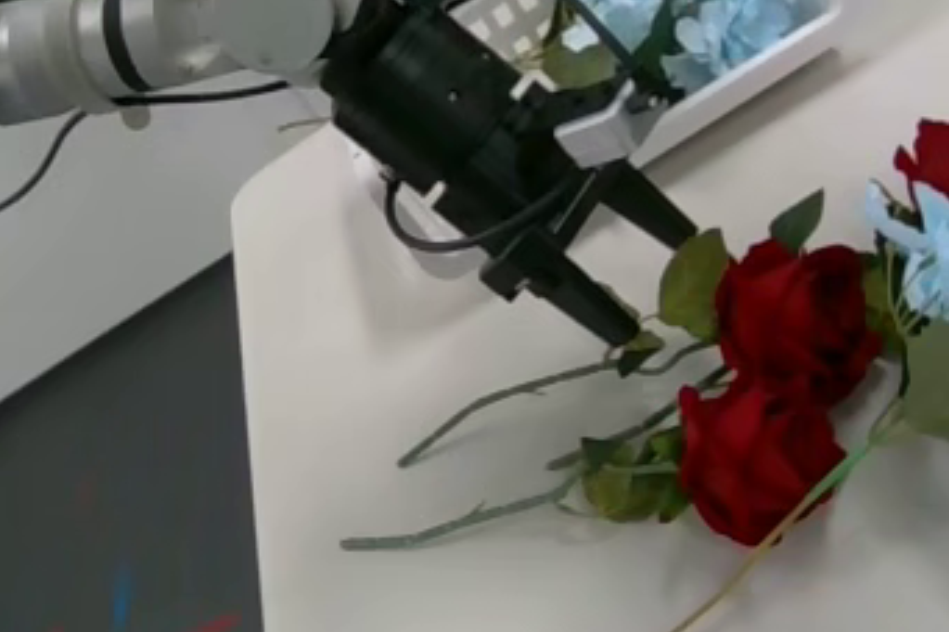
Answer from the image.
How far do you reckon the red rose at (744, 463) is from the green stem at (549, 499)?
13.2 centimetres

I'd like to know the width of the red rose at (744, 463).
Approximately 7.1 centimetres.

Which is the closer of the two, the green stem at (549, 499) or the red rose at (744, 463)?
Going with the red rose.

